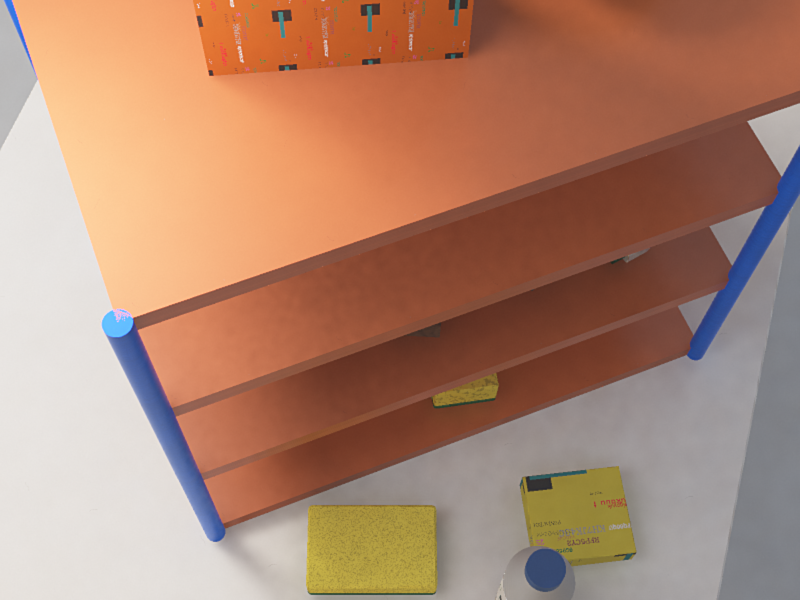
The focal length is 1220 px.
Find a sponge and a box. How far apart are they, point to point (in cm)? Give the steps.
Sponge: pixel (371, 550), depth ≈ 102.7 cm
Box: pixel (579, 515), depth ≈ 104.4 cm
Gap across the image ≈ 18.0 cm
Depth gap = 104.4 − 102.7 = 1.7 cm
Distance = √(gap across the image² + depth gap²) = √(18.0² + 1.7²) = 18.1 cm
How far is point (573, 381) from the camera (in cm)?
110.8
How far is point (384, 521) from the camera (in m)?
1.04
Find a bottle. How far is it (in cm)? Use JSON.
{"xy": [537, 576], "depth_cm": 91.1}
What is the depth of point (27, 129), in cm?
123.9
